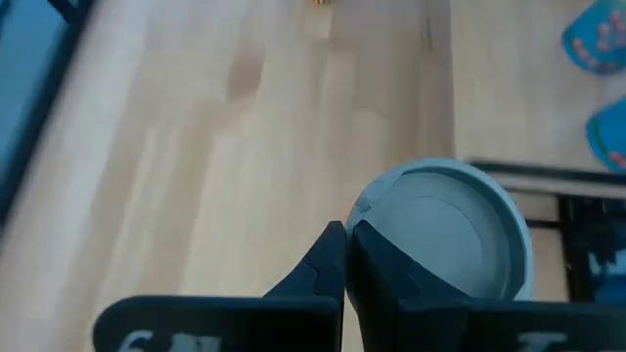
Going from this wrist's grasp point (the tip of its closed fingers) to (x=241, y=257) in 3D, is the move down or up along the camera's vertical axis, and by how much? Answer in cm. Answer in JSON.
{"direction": "down", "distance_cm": 7.8}

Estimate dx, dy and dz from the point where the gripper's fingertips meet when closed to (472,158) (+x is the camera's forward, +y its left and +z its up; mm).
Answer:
(164, -126, 37)

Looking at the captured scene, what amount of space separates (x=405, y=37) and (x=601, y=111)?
29.1 cm

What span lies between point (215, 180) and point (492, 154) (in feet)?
1.069

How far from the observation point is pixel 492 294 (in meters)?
0.111

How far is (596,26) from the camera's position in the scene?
27.6cm

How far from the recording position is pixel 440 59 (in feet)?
1.572

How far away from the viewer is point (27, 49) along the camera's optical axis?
1.584 feet

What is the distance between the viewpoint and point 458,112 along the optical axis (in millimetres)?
290

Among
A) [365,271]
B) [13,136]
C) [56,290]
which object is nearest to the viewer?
[365,271]

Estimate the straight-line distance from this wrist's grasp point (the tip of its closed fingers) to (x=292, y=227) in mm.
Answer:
301

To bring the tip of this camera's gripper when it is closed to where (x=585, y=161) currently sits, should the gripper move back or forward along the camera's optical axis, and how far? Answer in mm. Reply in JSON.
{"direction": "forward", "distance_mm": 163}

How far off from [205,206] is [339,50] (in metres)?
0.305

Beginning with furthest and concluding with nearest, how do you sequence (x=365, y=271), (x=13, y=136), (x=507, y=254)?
(x=13, y=136), (x=507, y=254), (x=365, y=271)

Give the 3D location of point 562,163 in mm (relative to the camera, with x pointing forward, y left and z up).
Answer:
(272, -215, 14)

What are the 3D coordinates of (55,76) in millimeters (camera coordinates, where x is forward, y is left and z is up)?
(463, 386, 153)

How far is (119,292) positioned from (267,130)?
275 millimetres

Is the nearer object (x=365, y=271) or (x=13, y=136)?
(x=365, y=271)

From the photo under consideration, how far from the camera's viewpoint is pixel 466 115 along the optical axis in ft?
0.946

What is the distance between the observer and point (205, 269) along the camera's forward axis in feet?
1.277

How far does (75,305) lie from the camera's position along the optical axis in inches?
14.81

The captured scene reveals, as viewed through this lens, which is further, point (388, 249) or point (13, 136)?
point (13, 136)

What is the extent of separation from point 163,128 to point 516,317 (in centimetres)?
48.5

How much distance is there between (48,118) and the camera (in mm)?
450

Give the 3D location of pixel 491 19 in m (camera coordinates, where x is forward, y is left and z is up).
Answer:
(0.321, -0.180, 0.165)

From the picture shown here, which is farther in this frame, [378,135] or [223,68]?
[223,68]

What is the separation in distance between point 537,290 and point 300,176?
1.062ft
